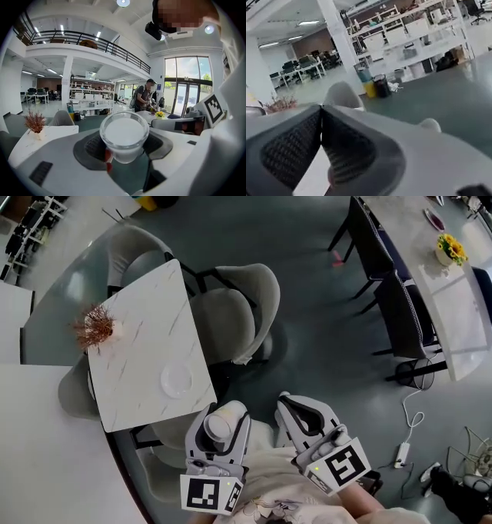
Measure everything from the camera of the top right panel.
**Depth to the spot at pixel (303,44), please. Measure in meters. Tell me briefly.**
Its depth is about 6.35 m.

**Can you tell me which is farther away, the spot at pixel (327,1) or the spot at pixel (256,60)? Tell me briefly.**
I think the spot at pixel (256,60).

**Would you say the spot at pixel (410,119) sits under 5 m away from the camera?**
yep

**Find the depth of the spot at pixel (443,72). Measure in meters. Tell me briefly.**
2.53 m.

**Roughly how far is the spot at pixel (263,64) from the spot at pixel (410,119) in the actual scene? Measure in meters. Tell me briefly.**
roughly 5.14 m

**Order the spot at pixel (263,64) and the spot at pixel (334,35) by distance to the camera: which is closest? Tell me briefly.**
Pretty sure it's the spot at pixel (334,35).

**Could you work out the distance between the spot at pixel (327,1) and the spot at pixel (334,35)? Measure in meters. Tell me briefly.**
Approximately 0.66 m.

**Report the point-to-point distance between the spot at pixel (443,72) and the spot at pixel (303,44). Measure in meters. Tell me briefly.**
Straight line: 6.33 m.

